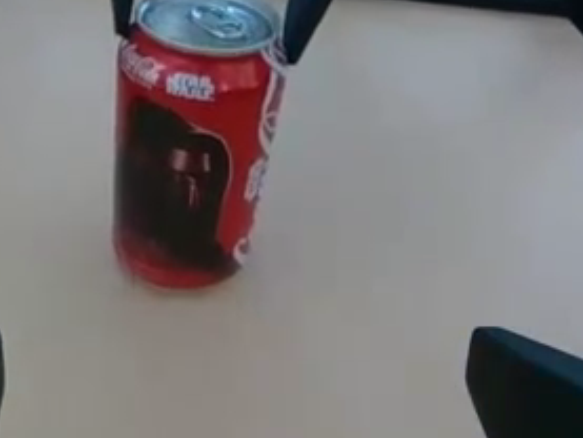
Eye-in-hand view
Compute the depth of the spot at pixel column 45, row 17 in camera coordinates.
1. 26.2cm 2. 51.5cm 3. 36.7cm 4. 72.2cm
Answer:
2
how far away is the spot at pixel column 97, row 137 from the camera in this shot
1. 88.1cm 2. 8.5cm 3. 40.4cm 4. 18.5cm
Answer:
3
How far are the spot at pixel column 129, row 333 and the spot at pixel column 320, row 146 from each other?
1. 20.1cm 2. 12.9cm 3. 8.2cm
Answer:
1
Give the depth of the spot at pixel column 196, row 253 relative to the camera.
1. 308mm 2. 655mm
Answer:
1
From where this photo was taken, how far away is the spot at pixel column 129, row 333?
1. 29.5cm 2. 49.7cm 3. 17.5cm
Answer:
1
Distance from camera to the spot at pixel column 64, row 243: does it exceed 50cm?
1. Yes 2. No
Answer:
2
